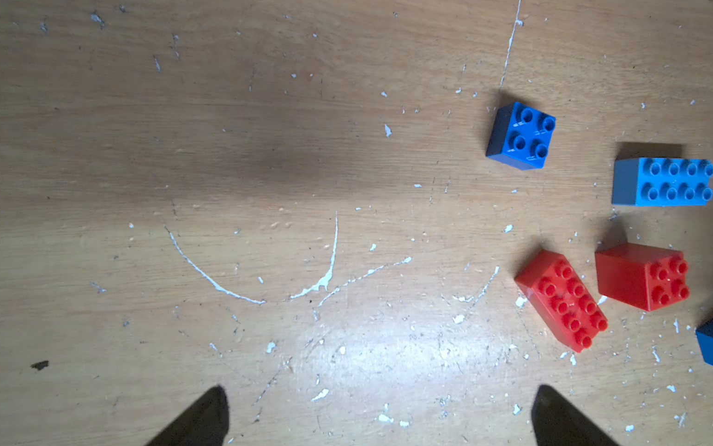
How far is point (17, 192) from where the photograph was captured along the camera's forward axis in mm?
174

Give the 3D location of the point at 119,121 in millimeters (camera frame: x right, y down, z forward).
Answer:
(-131, -53, 177)

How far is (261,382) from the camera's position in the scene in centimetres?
20.6

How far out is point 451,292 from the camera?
0.722ft

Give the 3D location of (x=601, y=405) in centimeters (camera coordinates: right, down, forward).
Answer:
(20.7, 14.4, 25.3)

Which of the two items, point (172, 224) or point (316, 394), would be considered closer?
point (172, 224)

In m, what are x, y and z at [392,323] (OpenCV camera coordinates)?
(0.026, 0.066, 0.216)

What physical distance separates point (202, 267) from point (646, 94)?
0.339 meters

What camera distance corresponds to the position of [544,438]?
8.4 cm

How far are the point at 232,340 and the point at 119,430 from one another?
82mm

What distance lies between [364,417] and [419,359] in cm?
5.4

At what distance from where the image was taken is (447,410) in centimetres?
23.0

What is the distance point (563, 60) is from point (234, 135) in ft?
0.750

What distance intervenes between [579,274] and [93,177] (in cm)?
33.2

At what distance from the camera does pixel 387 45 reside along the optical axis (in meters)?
0.195

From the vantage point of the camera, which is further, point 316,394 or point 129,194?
point 316,394

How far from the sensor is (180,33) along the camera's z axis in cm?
17.7

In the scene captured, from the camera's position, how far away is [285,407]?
210mm

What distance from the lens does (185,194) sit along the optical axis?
0.186m

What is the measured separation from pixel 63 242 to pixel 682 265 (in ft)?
1.274

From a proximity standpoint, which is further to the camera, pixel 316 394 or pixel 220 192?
pixel 316 394
